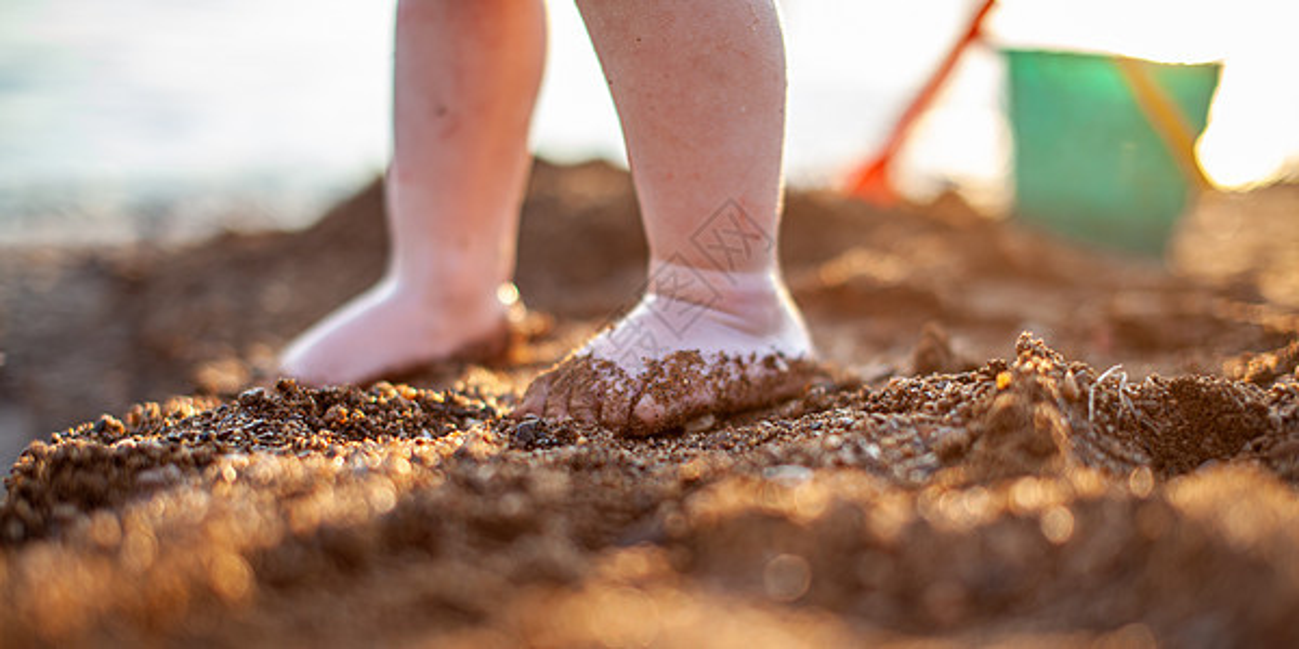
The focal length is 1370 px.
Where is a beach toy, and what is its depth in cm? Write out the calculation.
Location: (1107, 143)
Endpoints: (1003, 50), (1187, 204)
Apparent size = sqrt((1187 - 1003)^2 + (204 - 50)^2) = 240 px
True size ≈ 18.0 cm
Distance from the camera = focal length * true size / apparent size = 1370 * 18.0 / 240 = 102.8 cm
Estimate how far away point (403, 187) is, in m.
0.680
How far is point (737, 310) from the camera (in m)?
0.580
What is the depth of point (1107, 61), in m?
0.989
